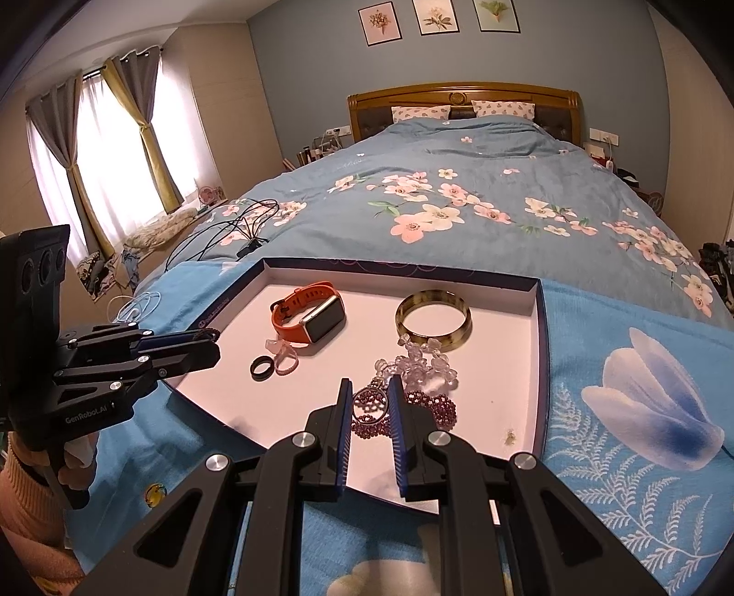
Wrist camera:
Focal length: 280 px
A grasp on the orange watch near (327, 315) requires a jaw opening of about 6 cm.
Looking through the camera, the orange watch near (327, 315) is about 24 cm away.
